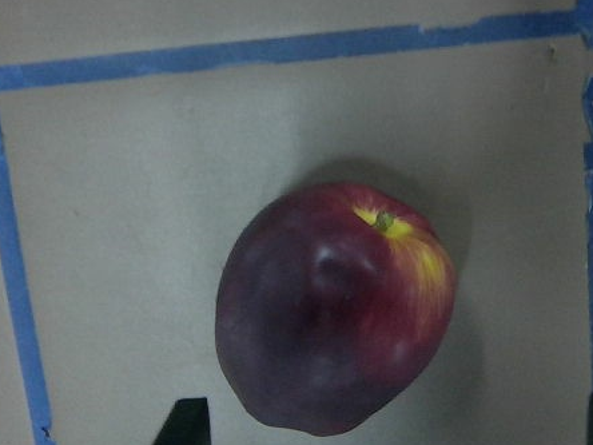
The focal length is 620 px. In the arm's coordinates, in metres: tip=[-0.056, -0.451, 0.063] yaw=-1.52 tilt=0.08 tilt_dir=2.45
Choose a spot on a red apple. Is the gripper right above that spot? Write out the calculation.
Red apple: at (333, 325)
Spot straight below the gripper: (393, 353)
Error right in the image ≈ -0.019 m
Error up in the image ≈ 0.010 m
Image right, in the arm's axes = (cos(yaw), sin(yaw)) = (cos(-1.52), sin(-1.52)) = (0.051, -0.999)
Image up, in the arm's axes = (-sin(yaw), cos(yaw)) = (0.999, 0.051)
Move = error right * image right + error up * image up = -0.019 * (0.051, -0.999) + 0.010 * (0.999, 0.051) = (0.009, 0.019) m
Target = tip + move = (-0.056, -0.451) + (0.009, 0.019) = (-0.047, -0.432) m
Distance to move = sqrt(0.009^2 + 0.019^2) = 0.021 m
Lined up (within 0.02 m)? 0.021 >= 0.02, so no
